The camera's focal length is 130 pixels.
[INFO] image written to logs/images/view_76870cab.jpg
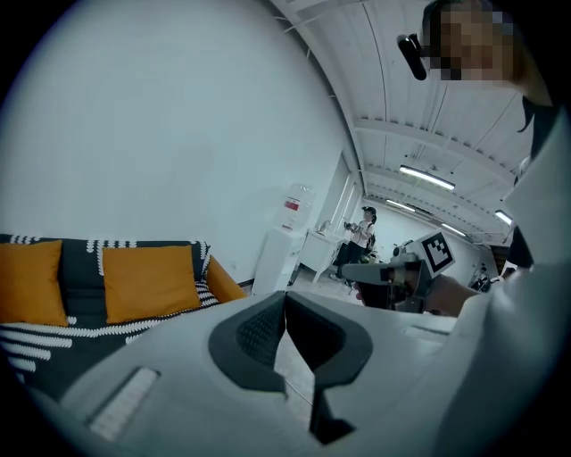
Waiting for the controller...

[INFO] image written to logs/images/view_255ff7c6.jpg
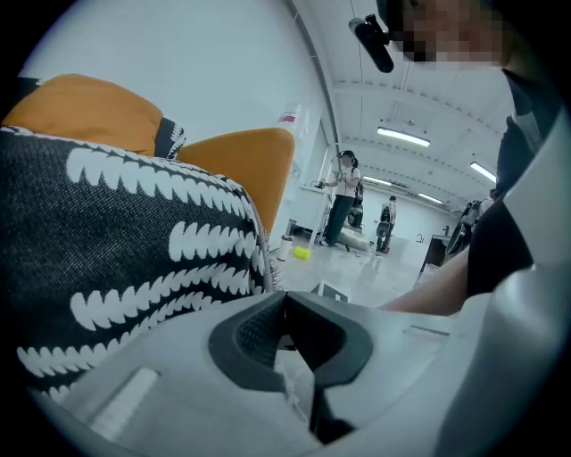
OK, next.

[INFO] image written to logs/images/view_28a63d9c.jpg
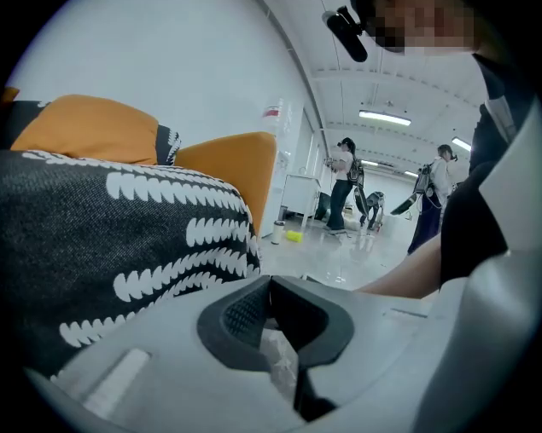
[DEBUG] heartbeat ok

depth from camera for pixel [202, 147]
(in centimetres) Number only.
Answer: 42.2
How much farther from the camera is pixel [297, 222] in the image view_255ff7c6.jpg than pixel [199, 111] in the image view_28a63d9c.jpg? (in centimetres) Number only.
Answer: 154.9
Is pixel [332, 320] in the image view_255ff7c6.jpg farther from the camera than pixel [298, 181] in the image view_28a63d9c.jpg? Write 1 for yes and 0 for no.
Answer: 0
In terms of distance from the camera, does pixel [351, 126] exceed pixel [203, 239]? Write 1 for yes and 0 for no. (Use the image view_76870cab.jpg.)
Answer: 1
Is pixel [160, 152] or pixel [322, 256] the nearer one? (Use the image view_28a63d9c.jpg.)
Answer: pixel [160, 152]
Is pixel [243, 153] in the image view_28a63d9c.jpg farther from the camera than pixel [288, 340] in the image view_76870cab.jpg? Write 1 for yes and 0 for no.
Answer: 0
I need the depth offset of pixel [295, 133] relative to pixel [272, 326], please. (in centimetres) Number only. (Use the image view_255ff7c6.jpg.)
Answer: 95.2
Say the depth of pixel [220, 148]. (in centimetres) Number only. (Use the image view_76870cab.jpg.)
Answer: 81.8
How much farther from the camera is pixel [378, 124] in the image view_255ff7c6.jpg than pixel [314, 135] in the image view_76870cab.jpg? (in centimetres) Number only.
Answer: 68.7
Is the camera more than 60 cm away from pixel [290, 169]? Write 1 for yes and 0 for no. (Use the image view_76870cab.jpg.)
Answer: 1
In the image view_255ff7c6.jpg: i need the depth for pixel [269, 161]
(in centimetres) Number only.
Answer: 29.4
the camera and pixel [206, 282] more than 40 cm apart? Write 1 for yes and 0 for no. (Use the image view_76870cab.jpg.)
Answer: 1
